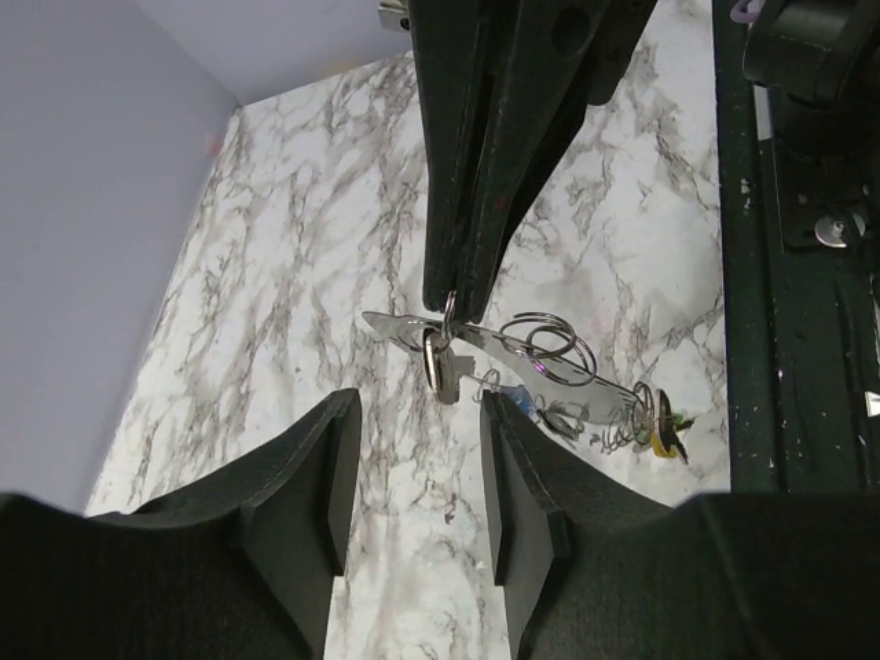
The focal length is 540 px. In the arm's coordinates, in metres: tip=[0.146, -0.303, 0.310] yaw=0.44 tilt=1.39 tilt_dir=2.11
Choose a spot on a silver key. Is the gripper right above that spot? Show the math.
Silver key: pixel (440, 369)
Where the gripper would land: (621, 536)
Error right in the picture ≈ 0.000 m
Error up in the picture ≈ 0.017 m
Picture right, in the arm's axes = (cos(yaw), sin(yaw)) = (cos(0.44), sin(0.44)) = (0.905, 0.426)
Picture up, in the arm's axes = (-sin(yaw), cos(yaw)) = (-0.426, 0.905)
Move = error right · picture right + error up · picture up = 0.000 · (0.905, 0.426) + 0.017 · (-0.426, 0.905) = (-0.007, 0.015) m
New position = tip + move = (0.146, -0.303) + (-0.007, 0.015) = (0.139, -0.288) m
Length of the move = √((-0.007)² + 0.015²) = 0.017 m
Lined up (within 0.02 m)? 0.017 < 0.02, so yes
